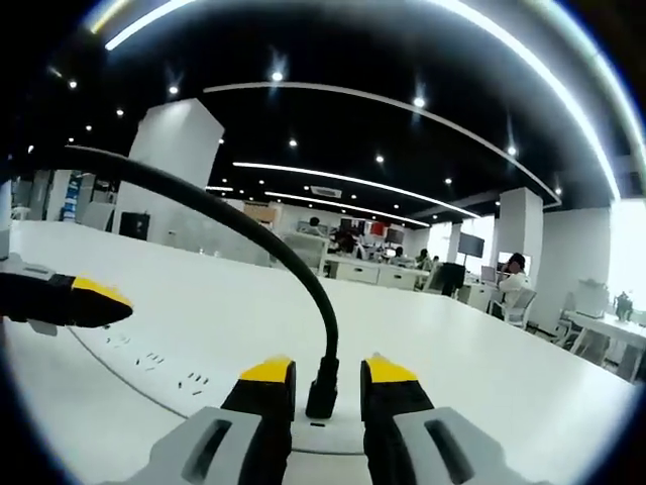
So which is further, point (x=408, y=183) or point (x=296, y=146)? Reply in plain English.
The more distant is point (x=408, y=183).

So which is further, point (x=173, y=323) or point (x=337, y=220)? Reply in plain English.
The more distant is point (x=337, y=220).

So which is further, point (x=348, y=199) or point (x=398, y=170)? Reply in plain English.
The more distant is point (x=348, y=199).

Less than 20 ft from the camera: is that where point (x=381, y=188) is? Yes or no?
yes

